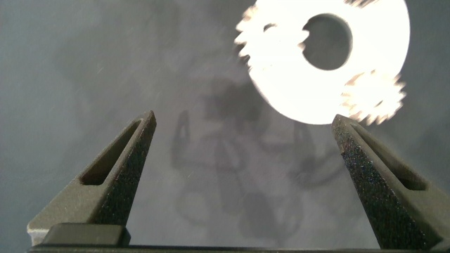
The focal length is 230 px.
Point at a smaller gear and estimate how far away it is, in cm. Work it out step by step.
Location: (374, 95)
Edges: (367, 124), (378, 72)
Size in pixels = sqrt((378 - 367)^2 + (124 - 72)^2) = 53 px
Actual size ≈ 4.2 cm
Distance from the camera = focal length * actual size / size in pixels = 230 * 4.2 / 53 = 18.2 cm
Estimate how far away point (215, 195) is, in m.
0.223
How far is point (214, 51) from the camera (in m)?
0.204
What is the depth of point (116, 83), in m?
0.208
